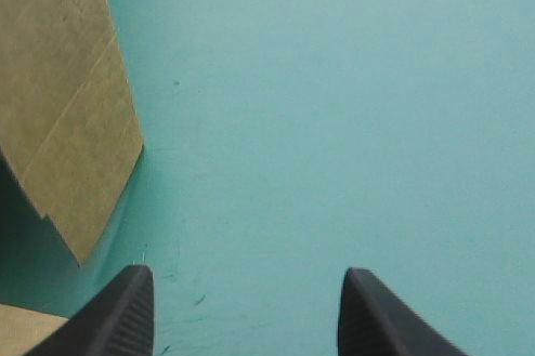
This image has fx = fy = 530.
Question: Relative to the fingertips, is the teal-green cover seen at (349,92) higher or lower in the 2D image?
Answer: higher

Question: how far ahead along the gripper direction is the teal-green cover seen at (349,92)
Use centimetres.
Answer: 27.6 centimetres

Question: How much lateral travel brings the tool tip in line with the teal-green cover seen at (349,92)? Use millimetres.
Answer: right by 76 millimetres

